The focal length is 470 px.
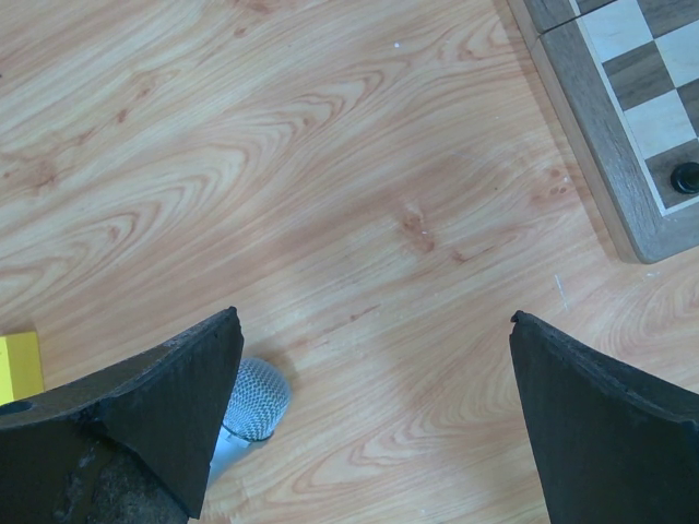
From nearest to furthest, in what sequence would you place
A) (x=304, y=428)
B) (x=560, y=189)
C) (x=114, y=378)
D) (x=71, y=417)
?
(x=71, y=417), (x=114, y=378), (x=560, y=189), (x=304, y=428)

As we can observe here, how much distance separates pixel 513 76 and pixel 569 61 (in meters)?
0.036

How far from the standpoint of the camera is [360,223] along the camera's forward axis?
30.1 cm

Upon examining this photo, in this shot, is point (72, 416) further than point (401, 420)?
No

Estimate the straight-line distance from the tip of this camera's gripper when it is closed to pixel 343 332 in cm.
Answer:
15.6

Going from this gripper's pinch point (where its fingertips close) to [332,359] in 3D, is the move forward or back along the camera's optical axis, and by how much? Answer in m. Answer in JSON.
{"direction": "forward", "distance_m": 0.155}

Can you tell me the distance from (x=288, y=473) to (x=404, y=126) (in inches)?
9.26

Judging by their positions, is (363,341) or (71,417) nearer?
(71,417)

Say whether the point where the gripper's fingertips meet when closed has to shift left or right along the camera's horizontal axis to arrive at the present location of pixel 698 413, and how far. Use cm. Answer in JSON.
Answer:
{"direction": "right", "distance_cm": 4.8}

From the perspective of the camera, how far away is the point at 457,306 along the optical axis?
0.958 feet

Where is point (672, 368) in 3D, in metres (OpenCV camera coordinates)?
(0.196, 0.065, 0.273)

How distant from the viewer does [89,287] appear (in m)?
0.328

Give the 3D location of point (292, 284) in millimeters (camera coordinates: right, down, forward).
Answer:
(-36, 15, 308)

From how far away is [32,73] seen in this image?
13.13 inches

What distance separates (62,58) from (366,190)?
226 millimetres

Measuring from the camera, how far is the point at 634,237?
25.3cm

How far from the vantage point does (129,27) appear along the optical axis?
0.323 meters

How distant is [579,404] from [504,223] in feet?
0.670

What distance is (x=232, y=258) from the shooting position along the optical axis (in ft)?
1.028

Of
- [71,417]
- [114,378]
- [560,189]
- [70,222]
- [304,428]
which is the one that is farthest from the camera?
[70,222]

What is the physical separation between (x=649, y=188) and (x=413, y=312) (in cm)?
15.3

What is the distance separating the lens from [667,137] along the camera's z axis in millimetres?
250

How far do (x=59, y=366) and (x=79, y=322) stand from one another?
1.32 inches

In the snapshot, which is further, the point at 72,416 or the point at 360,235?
the point at 360,235

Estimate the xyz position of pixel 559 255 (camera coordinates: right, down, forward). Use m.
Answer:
(0.129, -0.004, 0.283)

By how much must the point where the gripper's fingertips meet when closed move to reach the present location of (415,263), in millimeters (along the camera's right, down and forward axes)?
(34, -18, 147)

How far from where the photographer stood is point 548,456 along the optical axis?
11.3cm
